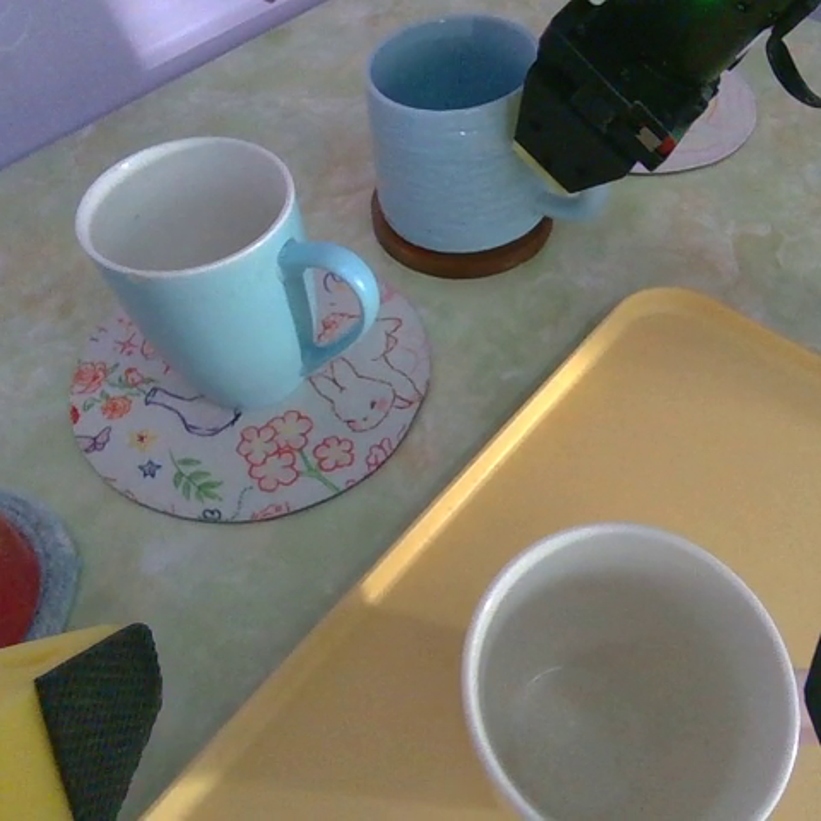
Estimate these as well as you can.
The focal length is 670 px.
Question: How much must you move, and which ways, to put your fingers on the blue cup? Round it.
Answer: left: 2 cm, up: 3 cm, forward: 27 cm

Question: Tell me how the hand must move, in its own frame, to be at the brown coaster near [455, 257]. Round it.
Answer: left: 2 cm, down: 4 cm, forward: 30 cm

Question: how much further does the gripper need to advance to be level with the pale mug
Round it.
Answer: 16 cm

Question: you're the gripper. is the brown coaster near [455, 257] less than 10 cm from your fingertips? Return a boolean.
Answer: false

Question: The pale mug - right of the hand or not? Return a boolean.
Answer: false

